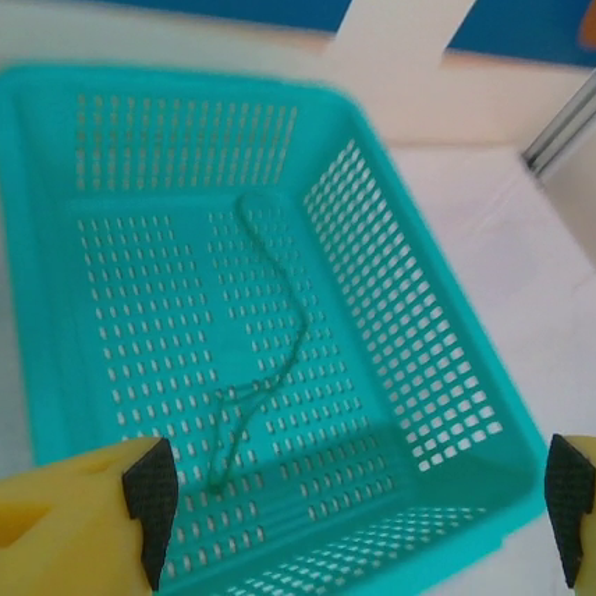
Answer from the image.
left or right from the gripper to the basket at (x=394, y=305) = right
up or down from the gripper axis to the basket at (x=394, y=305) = down
